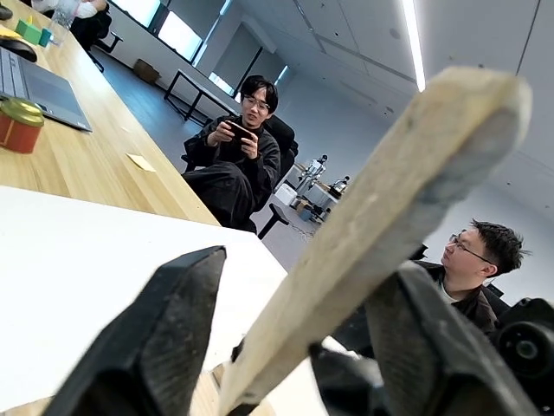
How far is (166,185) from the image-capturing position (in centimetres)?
64.5

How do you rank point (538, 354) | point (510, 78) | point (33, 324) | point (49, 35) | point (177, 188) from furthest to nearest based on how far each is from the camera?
point (49, 35) > point (177, 188) > point (33, 324) > point (538, 354) > point (510, 78)

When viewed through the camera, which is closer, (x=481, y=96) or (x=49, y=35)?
(x=481, y=96)

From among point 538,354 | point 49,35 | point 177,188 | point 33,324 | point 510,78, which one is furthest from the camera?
point 49,35

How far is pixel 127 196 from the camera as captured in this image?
1.650ft

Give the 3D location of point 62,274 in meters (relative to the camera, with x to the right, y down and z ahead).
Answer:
(-0.244, 0.050, 0.286)

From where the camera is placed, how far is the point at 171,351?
0.061m

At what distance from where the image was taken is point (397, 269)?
70 millimetres

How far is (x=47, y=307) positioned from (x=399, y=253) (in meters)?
0.323

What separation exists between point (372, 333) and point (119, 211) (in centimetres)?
46.7

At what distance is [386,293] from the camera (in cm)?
6.9

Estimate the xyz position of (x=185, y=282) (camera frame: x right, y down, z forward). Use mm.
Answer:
(-26, 14, 68)

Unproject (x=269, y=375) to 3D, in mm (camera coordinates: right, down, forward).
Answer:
(-6, 52, 93)

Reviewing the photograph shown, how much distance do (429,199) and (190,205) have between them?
64.3 centimetres

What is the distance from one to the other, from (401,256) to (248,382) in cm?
7.4

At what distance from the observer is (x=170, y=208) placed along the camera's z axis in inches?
22.41

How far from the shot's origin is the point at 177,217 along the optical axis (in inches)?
22.09

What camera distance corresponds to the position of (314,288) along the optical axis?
80mm

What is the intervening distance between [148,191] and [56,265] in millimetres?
308

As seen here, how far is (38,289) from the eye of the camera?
25.7cm

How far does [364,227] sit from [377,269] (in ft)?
0.037

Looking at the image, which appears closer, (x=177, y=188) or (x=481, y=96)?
(x=481, y=96)
